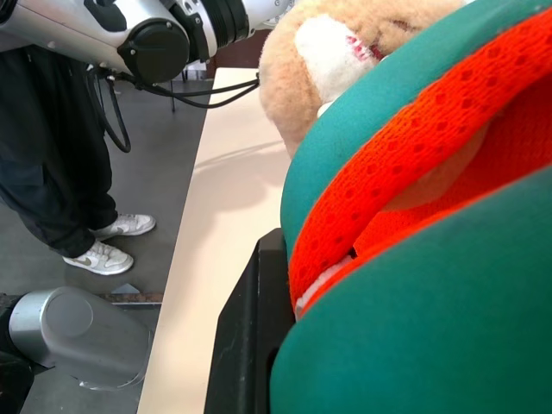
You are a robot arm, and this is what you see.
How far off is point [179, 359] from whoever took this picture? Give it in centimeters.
Looks like 25.5cm.
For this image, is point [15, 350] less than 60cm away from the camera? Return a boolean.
true
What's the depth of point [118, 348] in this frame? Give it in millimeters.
408mm from the camera.
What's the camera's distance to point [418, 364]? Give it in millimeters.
Somewhere near 49mm.
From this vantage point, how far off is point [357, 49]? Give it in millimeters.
101mm from the camera.
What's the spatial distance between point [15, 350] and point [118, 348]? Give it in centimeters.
Roughly 11.1cm in a straight line.
